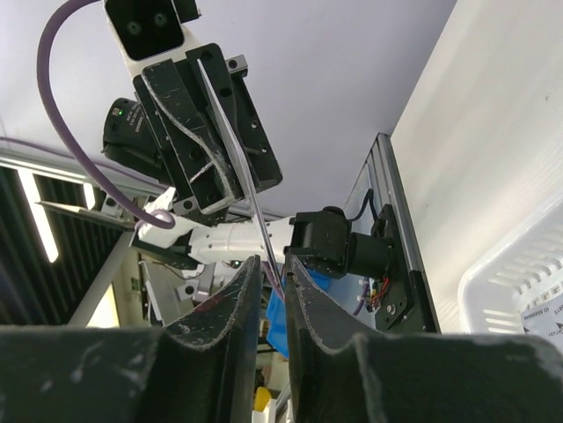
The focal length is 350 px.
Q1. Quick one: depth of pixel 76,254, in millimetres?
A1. 3147 millimetres

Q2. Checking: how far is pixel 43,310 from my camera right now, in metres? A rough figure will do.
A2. 3.00 metres

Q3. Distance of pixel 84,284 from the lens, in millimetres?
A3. 3410 millimetres

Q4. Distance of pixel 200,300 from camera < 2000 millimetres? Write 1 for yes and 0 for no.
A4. 1

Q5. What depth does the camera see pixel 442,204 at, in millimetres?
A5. 414 millimetres

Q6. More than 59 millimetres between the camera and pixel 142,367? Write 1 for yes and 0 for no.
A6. 0

